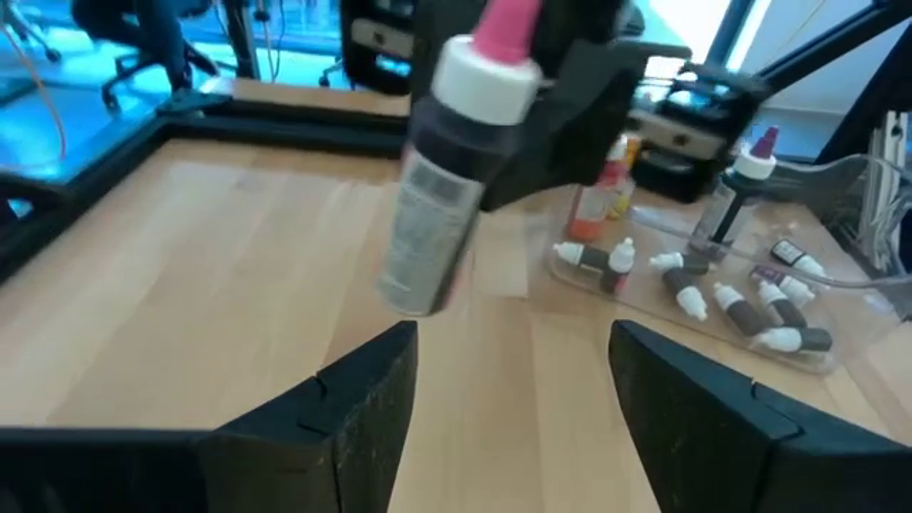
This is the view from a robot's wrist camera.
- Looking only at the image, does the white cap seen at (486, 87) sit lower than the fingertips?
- No.
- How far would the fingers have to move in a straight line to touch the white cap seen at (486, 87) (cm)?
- 7cm.
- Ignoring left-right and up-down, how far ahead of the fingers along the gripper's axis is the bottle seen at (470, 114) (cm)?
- 4cm.
